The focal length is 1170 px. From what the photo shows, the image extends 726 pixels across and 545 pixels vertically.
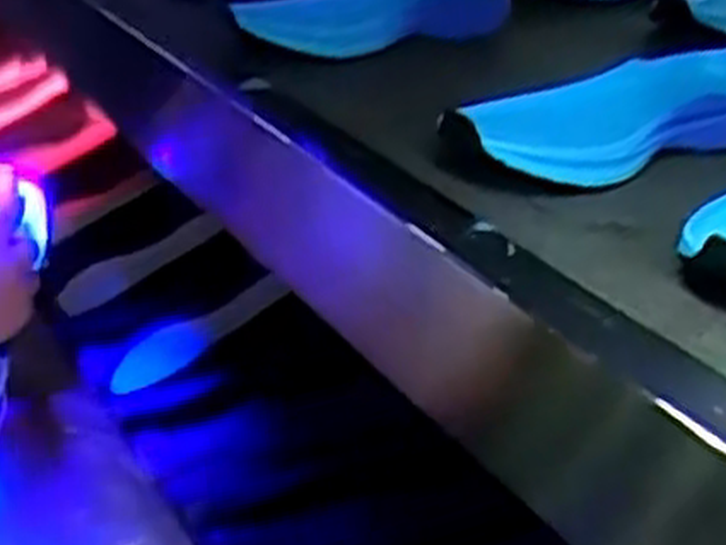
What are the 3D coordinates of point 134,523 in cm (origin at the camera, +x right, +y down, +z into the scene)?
(-20.7, 22.7, 105.2)

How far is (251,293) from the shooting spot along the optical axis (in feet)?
4.662

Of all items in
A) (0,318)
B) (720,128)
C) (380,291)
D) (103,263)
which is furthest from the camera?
(103,263)

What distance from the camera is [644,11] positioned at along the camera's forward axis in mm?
1080

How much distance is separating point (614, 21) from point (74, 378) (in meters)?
0.656

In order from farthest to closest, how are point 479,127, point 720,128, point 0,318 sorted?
point 0,318 → point 720,128 → point 479,127

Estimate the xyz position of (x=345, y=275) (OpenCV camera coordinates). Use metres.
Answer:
(-0.012, 0.003, 0.827)

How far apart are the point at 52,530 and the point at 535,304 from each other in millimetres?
686

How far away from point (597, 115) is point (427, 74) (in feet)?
1.025

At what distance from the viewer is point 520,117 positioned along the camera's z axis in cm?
69.5

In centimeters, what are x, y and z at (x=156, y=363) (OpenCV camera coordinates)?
(-24.1, 10.6, 136.4)

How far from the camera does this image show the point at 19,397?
1191 millimetres

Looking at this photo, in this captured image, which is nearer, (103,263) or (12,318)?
(12,318)

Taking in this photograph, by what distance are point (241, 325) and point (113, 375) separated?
0.528 ft

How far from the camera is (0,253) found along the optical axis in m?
1.019

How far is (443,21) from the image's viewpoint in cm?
95.3

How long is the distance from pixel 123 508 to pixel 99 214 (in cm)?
75.5

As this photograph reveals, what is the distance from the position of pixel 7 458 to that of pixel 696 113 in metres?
0.744

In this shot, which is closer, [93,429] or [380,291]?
[380,291]

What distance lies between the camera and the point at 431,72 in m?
1.010

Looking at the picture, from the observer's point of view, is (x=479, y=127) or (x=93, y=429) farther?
(x=93, y=429)

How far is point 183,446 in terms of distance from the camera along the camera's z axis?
4.052ft

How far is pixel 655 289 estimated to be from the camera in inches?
22.65
